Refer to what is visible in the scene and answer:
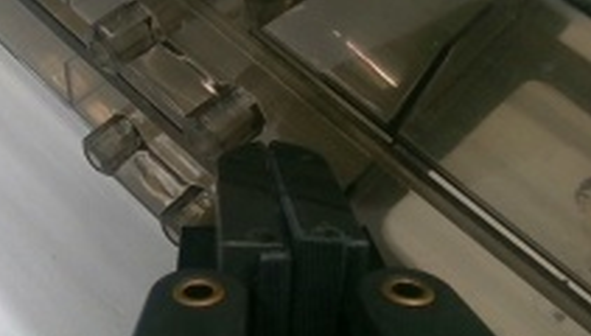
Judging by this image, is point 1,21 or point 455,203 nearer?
point 455,203

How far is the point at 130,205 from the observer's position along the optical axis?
14.5cm

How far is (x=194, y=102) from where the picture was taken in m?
0.105

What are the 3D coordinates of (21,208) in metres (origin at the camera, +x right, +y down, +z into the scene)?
(-0.065, 0.010, 0.138)

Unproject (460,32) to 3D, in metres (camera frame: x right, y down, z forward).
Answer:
(0.018, -0.015, 0.071)

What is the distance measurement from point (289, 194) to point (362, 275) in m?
0.014

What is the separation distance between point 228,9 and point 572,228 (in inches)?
1.96

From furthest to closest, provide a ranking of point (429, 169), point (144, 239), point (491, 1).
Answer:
1. point (144, 239)
2. point (429, 169)
3. point (491, 1)

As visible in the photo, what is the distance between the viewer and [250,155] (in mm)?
89

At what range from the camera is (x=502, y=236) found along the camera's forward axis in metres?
0.083

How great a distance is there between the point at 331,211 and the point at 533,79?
27 millimetres

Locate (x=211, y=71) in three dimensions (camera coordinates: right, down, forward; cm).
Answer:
(-1.5, -1.7, 10.5)

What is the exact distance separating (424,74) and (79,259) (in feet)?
0.305

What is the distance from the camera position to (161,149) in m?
0.115

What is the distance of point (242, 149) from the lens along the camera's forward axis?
8.9 centimetres

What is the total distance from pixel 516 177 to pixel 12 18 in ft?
0.399

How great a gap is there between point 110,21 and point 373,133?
0.052 metres

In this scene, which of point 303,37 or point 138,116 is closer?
point 303,37

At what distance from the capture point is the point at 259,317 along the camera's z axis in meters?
0.073

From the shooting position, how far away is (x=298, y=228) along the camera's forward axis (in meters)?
0.074

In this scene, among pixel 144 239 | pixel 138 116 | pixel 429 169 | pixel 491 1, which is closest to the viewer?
pixel 491 1

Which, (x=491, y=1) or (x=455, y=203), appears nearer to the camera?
(x=491, y=1)

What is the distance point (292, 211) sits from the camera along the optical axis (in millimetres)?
78
